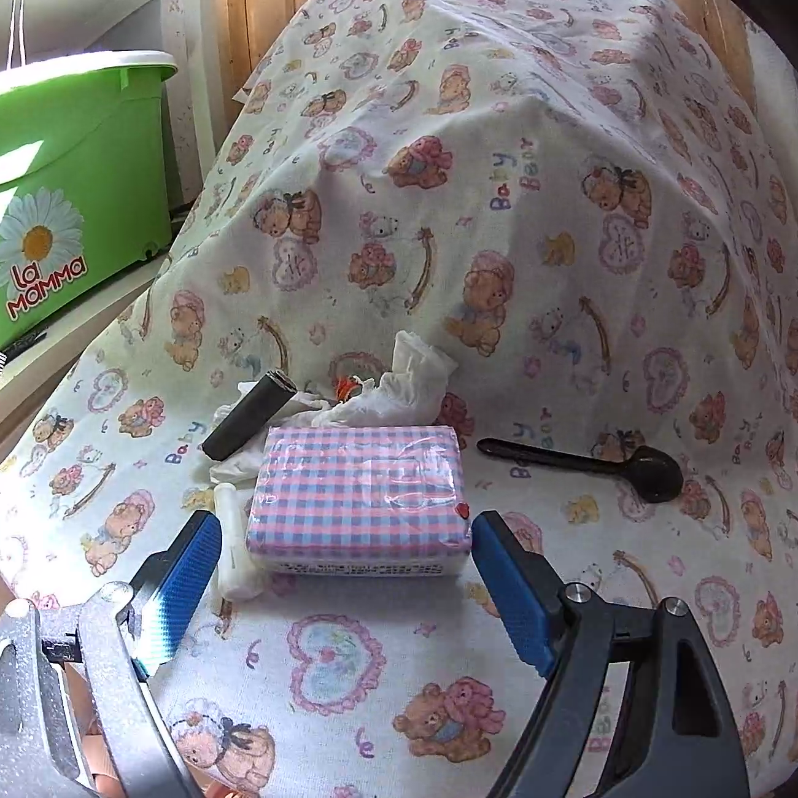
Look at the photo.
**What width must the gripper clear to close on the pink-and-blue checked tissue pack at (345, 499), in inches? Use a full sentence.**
Edge to edge, the pink-and-blue checked tissue pack at (345, 499) spans 2.8in.

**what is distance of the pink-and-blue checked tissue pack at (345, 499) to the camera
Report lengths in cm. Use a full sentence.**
The pink-and-blue checked tissue pack at (345, 499) is at a depth of 12.1cm.

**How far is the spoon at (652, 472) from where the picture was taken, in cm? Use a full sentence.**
Along the camera's viewing axis, the spoon at (652, 472) is 13.7cm out.

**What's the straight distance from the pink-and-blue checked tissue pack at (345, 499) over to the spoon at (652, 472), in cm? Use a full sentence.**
Measured in 3D, the distance from the pink-and-blue checked tissue pack at (345, 499) to the spoon at (652, 472) is 15.0cm.

